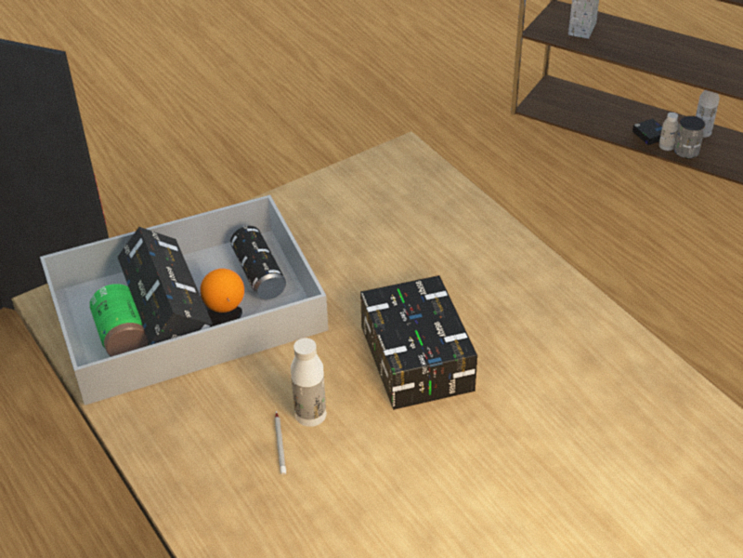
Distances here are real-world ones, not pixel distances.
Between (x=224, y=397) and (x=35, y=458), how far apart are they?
117.2 cm

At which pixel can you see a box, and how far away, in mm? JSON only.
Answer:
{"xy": [418, 342], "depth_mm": 1627}

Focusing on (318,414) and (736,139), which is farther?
(736,139)

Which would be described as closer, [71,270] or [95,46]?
[71,270]

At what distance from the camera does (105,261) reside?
6.006 feet

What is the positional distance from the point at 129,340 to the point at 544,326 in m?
0.630

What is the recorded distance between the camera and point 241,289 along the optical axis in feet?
5.742

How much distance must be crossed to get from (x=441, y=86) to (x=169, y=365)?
7.440 feet

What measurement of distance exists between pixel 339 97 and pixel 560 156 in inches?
29.80

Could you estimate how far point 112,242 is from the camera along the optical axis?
5.943ft

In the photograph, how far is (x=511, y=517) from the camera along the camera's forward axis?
1.502 m

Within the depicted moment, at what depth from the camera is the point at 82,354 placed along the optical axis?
5.661 ft

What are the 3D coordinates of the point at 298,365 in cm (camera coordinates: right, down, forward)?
(-9.9, 11.8, 154.6)

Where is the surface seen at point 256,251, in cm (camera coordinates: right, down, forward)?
(-18.2, -4.4, 180.9)

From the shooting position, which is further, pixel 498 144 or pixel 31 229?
pixel 498 144

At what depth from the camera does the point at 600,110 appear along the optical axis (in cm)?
361.7

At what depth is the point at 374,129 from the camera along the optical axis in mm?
3576

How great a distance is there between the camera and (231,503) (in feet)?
5.007
